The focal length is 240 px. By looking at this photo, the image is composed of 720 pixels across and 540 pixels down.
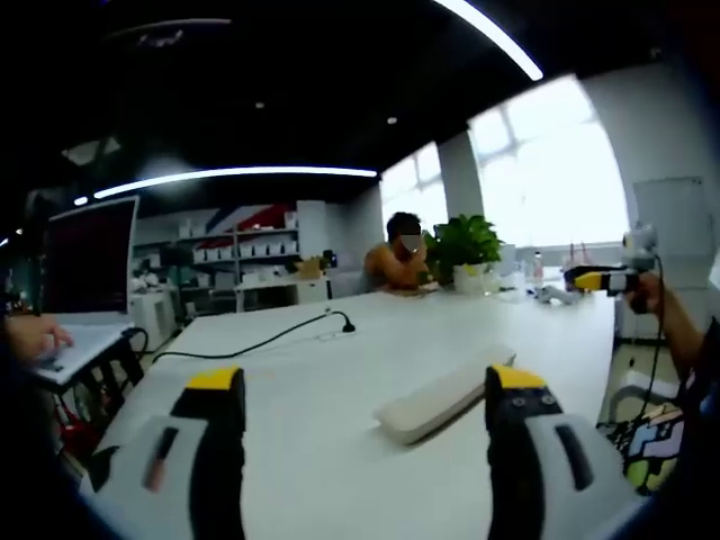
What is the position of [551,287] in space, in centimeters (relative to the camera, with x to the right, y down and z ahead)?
(61.4, 6.6, 60.3)

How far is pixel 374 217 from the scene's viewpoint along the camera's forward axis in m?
4.757

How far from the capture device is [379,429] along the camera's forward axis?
219 mm

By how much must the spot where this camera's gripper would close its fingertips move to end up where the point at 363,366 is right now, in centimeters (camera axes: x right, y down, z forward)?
(-0.2, 12.8, 27.6)

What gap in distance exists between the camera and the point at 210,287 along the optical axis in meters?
3.967

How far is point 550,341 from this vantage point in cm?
34.5

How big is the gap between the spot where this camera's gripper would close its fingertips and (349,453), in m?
0.148

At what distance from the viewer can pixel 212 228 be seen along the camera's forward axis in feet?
13.495

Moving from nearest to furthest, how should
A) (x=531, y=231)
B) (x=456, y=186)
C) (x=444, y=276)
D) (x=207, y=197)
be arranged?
(x=444, y=276), (x=531, y=231), (x=456, y=186), (x=207, y=197)

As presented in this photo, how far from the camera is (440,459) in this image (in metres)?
0.157

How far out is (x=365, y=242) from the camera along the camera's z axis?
5.087 m

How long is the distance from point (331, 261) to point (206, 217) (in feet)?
9.800

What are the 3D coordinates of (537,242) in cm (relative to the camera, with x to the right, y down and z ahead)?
(179.3, -26.4, 199.7)

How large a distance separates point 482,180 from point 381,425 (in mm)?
2983

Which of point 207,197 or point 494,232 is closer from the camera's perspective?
point 494,232

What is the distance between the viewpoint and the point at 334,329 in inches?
25.94

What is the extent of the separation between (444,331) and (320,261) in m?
2.675

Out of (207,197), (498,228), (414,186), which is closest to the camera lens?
(498,228)

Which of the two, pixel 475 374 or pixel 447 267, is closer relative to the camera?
pixel 475 374

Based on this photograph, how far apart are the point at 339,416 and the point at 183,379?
0.316 meters

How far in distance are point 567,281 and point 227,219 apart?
17.433ft

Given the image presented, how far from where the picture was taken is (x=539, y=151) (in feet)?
5.756

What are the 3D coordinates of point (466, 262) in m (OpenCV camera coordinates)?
(0.451, -0.022, 1.002)

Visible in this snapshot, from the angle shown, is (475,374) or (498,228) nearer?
(475,374)

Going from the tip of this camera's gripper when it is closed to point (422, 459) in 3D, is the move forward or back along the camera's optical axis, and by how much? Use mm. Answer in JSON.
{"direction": "forward", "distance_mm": 37}

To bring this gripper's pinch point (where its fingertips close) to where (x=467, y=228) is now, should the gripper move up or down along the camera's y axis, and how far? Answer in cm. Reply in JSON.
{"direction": "up", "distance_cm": 22.7}

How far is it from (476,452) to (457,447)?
0.022 metres
